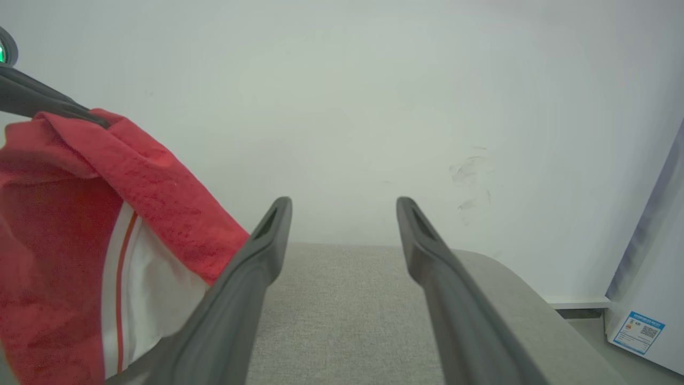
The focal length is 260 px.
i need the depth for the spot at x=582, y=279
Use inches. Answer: 28.8 in
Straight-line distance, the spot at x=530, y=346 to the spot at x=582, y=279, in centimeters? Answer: 66.8 cm
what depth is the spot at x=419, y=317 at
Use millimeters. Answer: 315 mm
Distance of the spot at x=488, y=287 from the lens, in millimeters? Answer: 386 mm
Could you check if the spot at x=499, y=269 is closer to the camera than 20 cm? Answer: no
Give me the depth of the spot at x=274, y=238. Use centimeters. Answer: 8.6 cm
